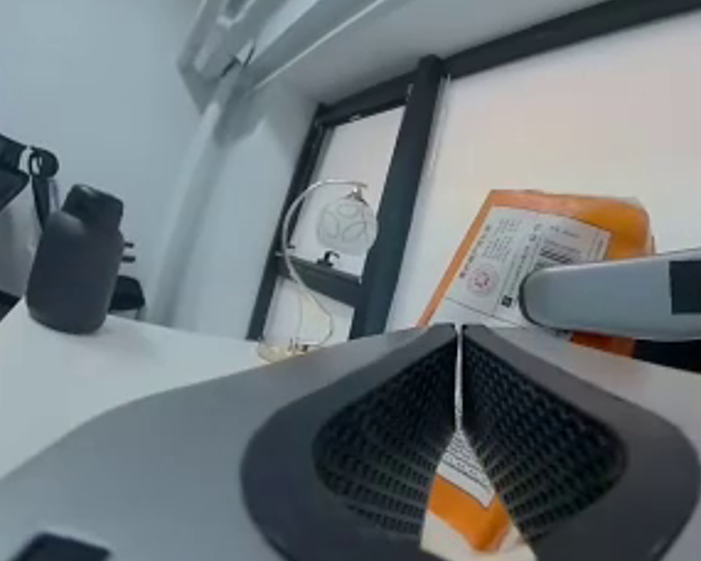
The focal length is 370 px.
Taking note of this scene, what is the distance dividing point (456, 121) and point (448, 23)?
34.2 cm

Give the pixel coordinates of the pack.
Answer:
(537, 242)

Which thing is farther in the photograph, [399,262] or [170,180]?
[170,180]

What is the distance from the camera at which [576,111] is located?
76.4cm

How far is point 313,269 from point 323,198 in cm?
38.3

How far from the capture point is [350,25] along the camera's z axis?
121.2cm

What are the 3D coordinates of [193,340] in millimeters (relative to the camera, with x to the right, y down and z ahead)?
(-315, 130, 797)

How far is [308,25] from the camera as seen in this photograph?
5.053 feet

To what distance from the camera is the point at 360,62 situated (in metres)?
1.366

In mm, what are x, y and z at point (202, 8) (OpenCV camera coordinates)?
(-873, -1327, 1623)

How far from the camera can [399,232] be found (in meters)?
1.219

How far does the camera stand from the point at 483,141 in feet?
3.400

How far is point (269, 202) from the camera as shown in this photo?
6.482 ft

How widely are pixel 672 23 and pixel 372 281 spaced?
3.787 ft

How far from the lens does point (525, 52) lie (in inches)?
34.88

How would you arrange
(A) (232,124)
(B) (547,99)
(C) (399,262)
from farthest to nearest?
(A) (232,124) > (C) (399,262) > (B) (547,99)

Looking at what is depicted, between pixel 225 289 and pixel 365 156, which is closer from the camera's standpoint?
pixel 365 156

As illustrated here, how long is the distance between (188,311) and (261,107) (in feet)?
4.721
